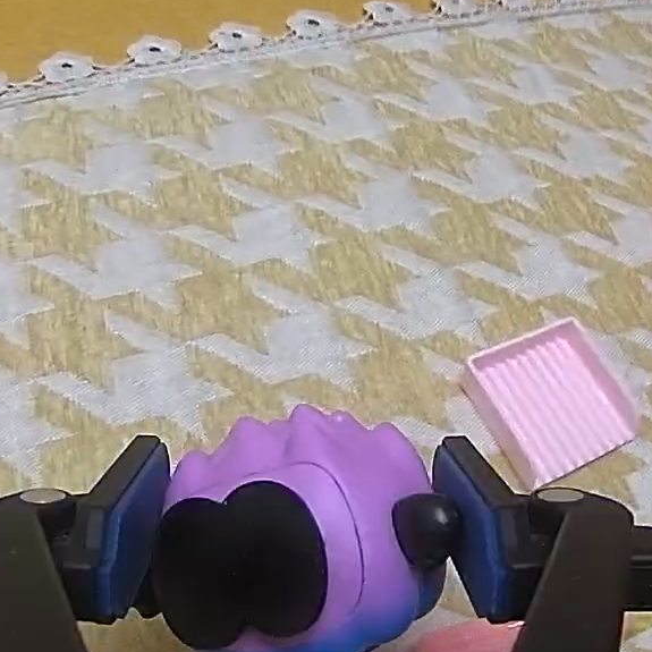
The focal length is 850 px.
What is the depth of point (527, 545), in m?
0.104
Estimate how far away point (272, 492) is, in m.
0.126
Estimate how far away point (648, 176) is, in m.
0.320
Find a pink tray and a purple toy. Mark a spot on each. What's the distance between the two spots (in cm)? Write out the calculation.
Pink tray: pixel (557, 409), depth: about 24.1 cm
Purple toy: pixel (305, 538), depth: about 12.1 cm
Gap in the image plane: about 7.5 cm
Depth gap = 24.1 - 12.1 = 12.0 cm
Straight-line distance = sqrt(gap in the image plane^2 + depth gap^2) = sqrt(7.5^2 + 12.0^2) = 14.2 cm
